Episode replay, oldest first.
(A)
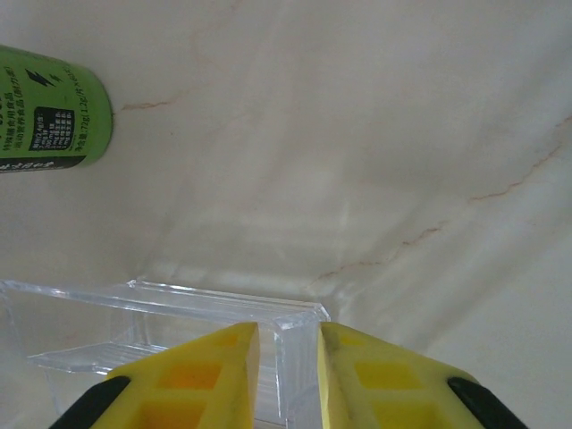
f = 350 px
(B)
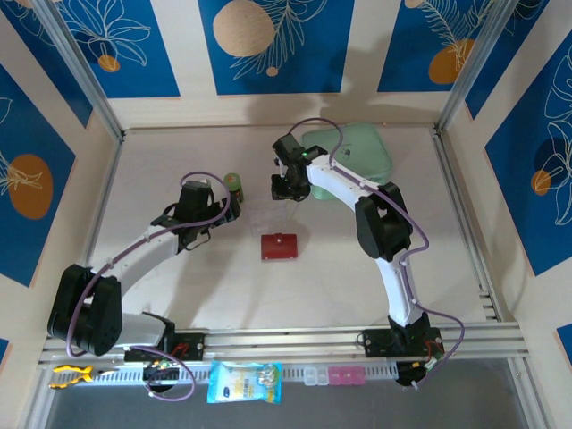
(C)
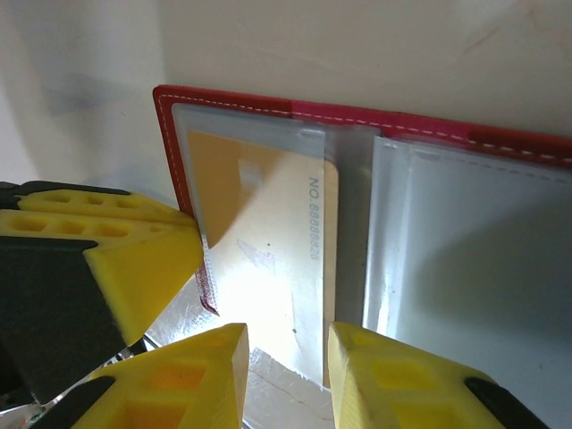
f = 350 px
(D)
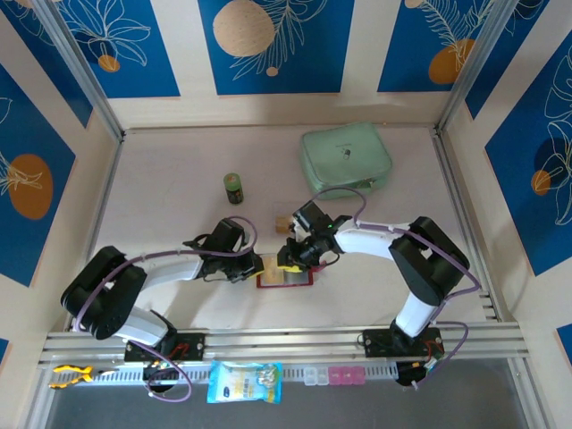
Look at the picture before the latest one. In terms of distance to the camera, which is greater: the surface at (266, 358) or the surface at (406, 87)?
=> the surface at (266, 358)
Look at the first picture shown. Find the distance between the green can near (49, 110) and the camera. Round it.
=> ~5 in
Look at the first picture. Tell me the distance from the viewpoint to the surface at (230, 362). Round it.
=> ~3 in
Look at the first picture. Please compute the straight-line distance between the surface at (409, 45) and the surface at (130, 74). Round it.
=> ~5 in
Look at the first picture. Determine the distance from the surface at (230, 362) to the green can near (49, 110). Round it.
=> ~5 in
